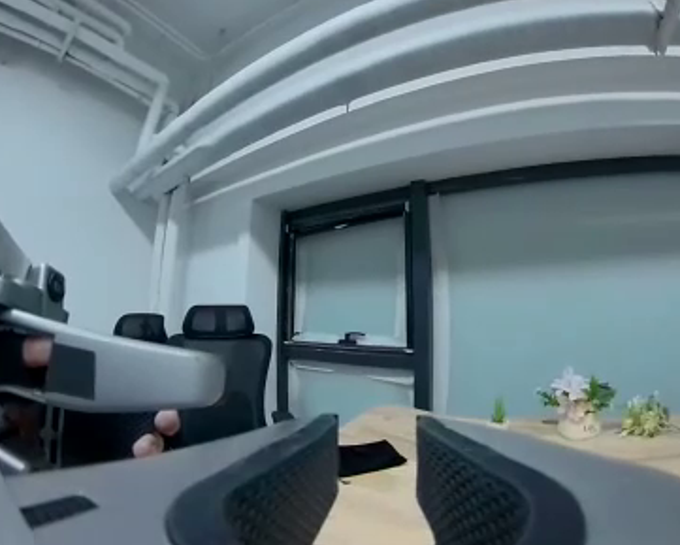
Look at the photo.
1. From this vantage point, how far off is point (211, 110)? No need to be exact.
1.10 meters
2. what depth is point (477, 136) at
No need to be exact.
0.97 meters
3. Tell me the distance from the camera to point (451, 27). No need to be exact.
0.72 meters
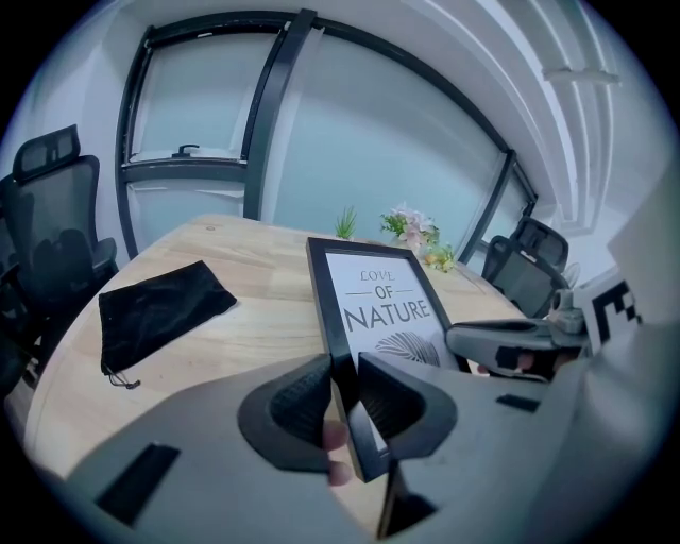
4. From this vantage point, how far off is point (434, 383)? No need to be exact.
0.06 meters
5. what depth is point (328, 199) at
No need to be exact.
0.82 meters
6. Tell me the distance from the camera to point (456, 250). No need to be exact.
1.21 meters
